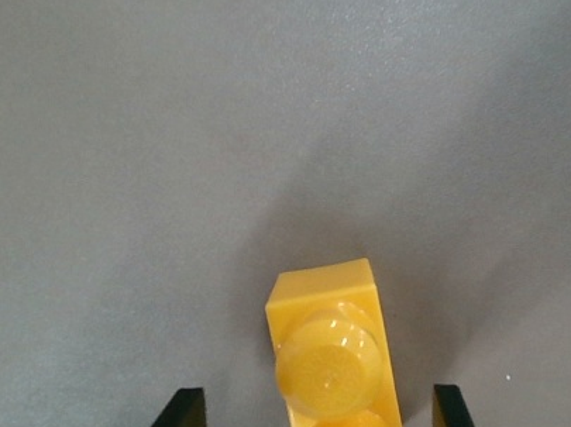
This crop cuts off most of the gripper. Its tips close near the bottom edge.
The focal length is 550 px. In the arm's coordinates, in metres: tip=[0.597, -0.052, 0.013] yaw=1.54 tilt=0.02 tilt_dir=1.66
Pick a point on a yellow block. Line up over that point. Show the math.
Yellow block: at (333, 410)
Spot straight below the gripper: (319, 409)
Offset right in the image ≈ 0.005 m
Offset up in the image ≈ 0.011 m
Image right, in the arm's axes = (cos(yaw), sin(yaw)) = (cos(1.54), sin(1.54)) = (0.031, 1.000)
Image up, in the arm's axes = (-sin(yaw), cos(yaw)) = (-1.000, 0.031)
Move = offset right × image right + offset up × image up = 0.005 × (0.031, 1.000) + 0.011 × (-1.000, 0.031) = (-0.011, 0.005) m
Goal = tip + move = (0.597, -0.052) + (-0.011, 0.005) = (0.586, -0.047) m
Length of the move = √((-0.011)² + 0.005²) = 0.012 m
Lined up to begin with (within 0.02 m)? 0.012 < 0.02, so yes
